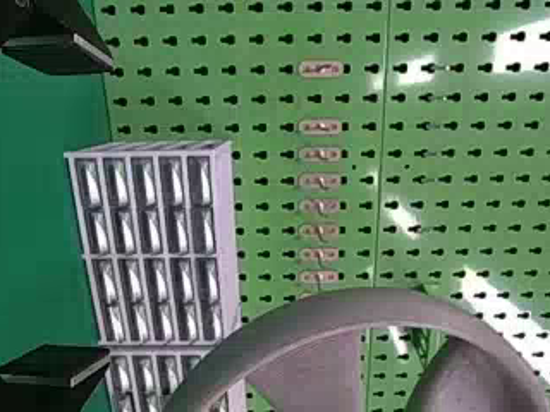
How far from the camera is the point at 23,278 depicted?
0.472 m

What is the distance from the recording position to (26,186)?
0.478m

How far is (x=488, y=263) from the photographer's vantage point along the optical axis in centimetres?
73.0

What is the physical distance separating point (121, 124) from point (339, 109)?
396 mm

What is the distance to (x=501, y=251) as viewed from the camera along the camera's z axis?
28.38 inches

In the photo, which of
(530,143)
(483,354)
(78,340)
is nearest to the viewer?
(483,354)

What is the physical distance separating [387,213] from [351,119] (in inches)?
7.65

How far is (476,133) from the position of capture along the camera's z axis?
660mm

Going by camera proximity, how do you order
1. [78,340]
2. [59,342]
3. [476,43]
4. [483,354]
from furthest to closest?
1. [476,43]
2. [78,340]
3. [59,342]
4. [483,354]

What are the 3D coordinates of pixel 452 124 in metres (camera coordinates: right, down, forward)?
(0.335, -0.154, 0.684)

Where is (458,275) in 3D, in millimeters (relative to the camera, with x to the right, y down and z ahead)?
(380, 144, 750)

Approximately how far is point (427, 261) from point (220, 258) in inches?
16.51

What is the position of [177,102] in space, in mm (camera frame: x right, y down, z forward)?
(-176, -189, 683)

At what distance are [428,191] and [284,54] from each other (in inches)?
14.42

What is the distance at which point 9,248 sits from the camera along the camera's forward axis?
450 millimetres

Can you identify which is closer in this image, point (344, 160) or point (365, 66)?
point (365, 66)

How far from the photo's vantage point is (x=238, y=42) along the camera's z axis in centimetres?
63.7

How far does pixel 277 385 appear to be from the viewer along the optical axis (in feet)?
0.747

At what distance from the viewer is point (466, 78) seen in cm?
63.6

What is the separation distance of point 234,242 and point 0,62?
43.7 cm

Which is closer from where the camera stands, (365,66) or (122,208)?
(122,208)

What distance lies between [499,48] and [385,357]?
0.654m
